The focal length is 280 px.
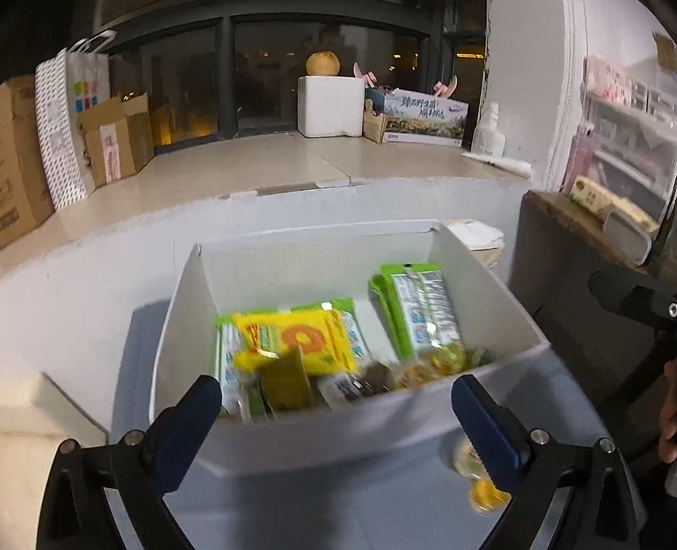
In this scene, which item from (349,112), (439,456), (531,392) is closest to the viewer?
(439,456)

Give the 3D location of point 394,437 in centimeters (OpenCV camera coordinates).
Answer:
(4.4, 12.7, 19.1)

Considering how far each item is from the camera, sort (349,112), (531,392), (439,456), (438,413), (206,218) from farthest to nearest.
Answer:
1. (349,112)
2. (206,218)
3. (531,392)
4. (439,456)
5. (438,413)

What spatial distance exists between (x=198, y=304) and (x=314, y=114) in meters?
0.613

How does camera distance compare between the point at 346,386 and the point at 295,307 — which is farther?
the point at 295,307

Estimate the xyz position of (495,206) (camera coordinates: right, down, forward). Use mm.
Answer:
(354, -161, 550)

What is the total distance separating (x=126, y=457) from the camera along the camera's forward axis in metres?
0.048

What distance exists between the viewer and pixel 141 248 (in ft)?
1.098

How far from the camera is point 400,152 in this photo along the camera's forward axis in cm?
60.4

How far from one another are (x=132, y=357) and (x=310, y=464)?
264 mm

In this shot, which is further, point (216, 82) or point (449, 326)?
point (216, 82)

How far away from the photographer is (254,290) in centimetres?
32.3

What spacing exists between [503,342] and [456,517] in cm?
17.0

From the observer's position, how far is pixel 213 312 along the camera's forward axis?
31.1 cm

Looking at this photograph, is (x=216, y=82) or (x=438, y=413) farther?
(x=216, y=82)

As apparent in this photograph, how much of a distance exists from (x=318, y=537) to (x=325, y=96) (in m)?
0.836

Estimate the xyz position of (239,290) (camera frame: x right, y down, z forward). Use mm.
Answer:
(-117, 17, 318)

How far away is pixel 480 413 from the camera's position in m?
0.077

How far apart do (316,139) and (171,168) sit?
0.374m

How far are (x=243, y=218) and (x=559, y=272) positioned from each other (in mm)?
1204

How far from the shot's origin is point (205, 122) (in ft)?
2.343

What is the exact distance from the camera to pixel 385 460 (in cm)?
21.0

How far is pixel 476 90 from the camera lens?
2.273 ft
